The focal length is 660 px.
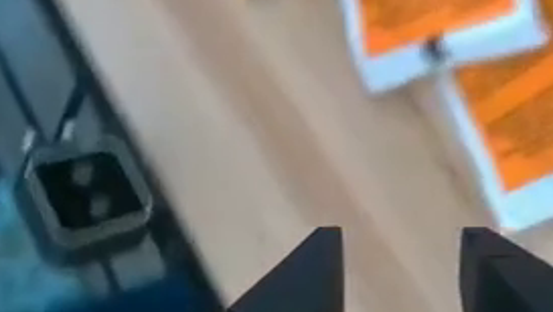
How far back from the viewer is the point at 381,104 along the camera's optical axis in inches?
8.21

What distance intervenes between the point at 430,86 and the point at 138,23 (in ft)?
0.518

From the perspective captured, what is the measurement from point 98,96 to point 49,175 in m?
0.062

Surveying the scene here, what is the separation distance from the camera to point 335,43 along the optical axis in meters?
0.218

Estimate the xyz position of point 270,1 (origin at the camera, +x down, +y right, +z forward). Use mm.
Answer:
(-55, -2, 238)

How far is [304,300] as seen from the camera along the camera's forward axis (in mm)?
78

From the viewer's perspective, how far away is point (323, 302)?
78 mm

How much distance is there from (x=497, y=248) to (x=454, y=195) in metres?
0.102

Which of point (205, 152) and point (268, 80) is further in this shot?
point (205, 152)

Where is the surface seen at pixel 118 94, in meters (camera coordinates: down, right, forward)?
(-0.030, -0.074, 0.326)

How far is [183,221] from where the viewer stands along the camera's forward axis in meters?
0.303

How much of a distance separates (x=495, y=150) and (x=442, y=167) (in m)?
0.021

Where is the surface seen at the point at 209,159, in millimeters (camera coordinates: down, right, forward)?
(1, -27, 281)

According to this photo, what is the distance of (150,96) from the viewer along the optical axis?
30.6 cm

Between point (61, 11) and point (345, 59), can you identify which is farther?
point (61, 11)

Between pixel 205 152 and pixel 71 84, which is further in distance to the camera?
pixel 71 84

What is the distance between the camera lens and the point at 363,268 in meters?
0.226

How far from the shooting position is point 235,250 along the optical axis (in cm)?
27.8

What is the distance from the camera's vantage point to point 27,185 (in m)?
0.289

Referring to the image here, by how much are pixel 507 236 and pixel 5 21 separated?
338 mm

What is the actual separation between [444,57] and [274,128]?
86 millimetres

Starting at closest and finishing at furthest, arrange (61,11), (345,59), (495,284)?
(495,284) → (345,59) → (61,11)

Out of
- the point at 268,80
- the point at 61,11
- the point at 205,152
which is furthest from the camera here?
the point at 61,11
